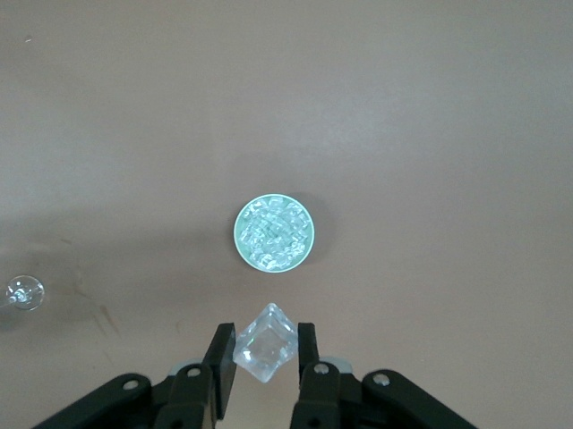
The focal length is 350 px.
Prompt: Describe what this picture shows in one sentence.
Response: A black gripper holds a clear cube above a plain greyish surface, with a small round container of clear pieces in front of it and a clear round object off to the left.

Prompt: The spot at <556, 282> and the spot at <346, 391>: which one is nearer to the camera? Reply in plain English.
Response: the spot at <346, 391>

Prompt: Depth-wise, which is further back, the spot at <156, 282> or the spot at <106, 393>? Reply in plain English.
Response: The farther one is the spot at <156, 282>.

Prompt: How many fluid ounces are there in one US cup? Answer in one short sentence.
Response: One US cup holds 8 US fluid ounces.

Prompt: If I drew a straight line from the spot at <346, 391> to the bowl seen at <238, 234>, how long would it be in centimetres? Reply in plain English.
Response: Roughly 49.3 centimeters.

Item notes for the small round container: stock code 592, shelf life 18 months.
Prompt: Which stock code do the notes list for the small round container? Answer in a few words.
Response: Stock code 592

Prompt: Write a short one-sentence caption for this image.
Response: A gripper holds a transparent cube near a little bowl filled with clear pieces.

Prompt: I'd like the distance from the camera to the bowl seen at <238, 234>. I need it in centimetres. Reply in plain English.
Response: The depth is 59.3 centimeters.

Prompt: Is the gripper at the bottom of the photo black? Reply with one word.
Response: Yes

